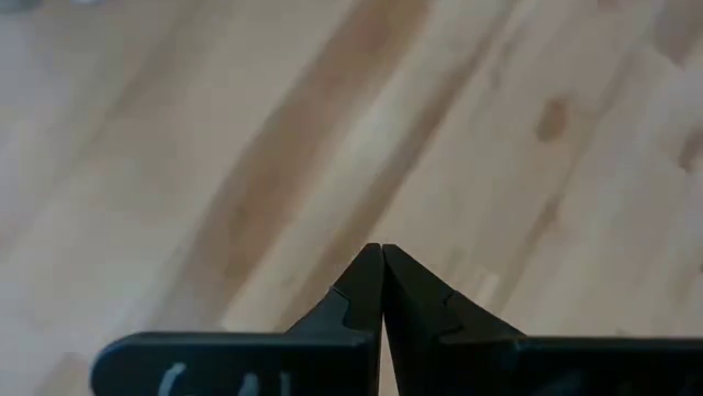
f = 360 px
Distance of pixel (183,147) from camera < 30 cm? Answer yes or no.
Yes
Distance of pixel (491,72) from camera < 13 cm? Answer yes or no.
No
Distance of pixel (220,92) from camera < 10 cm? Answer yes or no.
No
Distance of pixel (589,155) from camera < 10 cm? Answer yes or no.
No
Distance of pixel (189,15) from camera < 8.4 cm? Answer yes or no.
No
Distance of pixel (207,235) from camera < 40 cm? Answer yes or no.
Yes
